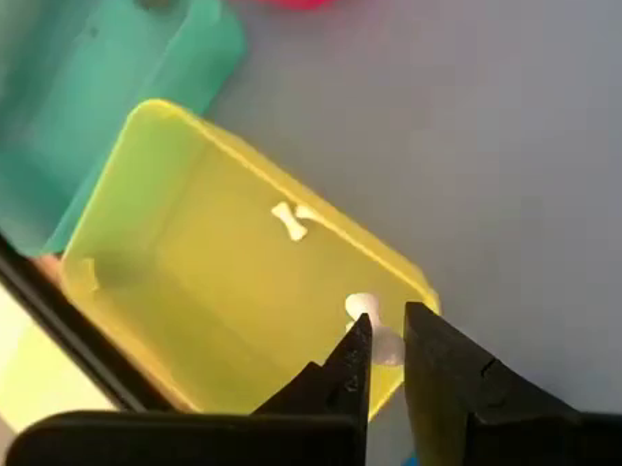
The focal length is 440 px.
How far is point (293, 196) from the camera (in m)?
0.21
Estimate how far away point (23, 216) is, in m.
0.28
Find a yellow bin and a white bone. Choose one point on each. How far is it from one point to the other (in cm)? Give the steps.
Yellow bin: pixel (216, 260), depth ≈ 29.2 cm
White bone: pixel (279, 211), depth ≈ 27.3 cm
Difference in the image plane ≈ 5.3 cm
Depth difference = 29.2 - 27.3 = 1.9 cm
Distance = √(difference in the image plane² + depth difference²) = √(5.3² + 1.9²) = 5.6 cm
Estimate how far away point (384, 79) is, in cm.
24.8
